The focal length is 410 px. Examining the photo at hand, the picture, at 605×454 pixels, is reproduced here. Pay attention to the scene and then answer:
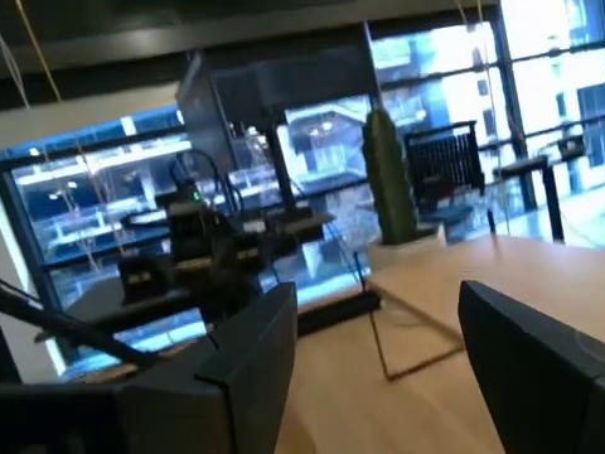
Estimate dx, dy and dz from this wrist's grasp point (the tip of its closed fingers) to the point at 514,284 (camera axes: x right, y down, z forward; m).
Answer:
(0.173, 0.034, 0.249)

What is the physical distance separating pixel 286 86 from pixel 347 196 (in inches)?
45.16

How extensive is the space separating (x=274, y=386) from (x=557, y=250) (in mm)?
428

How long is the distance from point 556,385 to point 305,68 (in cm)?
399.6

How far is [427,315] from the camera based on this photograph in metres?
0.34

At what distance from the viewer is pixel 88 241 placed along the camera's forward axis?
363.3 cm

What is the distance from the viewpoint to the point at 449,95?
3964 millimetres

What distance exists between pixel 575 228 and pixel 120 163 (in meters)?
3.97

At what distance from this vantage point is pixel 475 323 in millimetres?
91

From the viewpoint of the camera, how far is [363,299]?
791 mm

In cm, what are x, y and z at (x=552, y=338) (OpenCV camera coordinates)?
(4.4, 2.0, 6.8)

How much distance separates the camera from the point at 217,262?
1.872ft

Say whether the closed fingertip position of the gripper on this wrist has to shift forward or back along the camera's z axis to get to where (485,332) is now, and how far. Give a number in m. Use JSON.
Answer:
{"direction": "back", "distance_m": 0.021}

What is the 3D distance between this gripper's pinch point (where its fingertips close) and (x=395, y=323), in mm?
612

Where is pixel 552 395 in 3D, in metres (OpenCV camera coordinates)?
(0.041, 0.028, 0.063)

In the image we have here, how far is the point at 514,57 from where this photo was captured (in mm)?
3993

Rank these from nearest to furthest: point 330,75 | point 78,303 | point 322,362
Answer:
point 322,362 → point 78,303 → point 330,75

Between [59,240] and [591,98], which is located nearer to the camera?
[59,240]

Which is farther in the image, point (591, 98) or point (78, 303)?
point (591, 98)

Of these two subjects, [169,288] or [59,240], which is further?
[59,240]

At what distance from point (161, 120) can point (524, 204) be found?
11.689 ft

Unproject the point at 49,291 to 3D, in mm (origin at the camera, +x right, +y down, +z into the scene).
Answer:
(-2081, 540, 3604)

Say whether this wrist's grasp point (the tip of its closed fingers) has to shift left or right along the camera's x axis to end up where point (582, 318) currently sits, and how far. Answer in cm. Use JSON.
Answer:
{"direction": "right", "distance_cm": 17.7}

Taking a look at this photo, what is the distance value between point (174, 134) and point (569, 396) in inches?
151.51

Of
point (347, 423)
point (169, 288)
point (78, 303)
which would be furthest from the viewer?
point (78, 303)

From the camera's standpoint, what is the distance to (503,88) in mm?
4041

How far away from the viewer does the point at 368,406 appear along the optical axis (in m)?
0.48
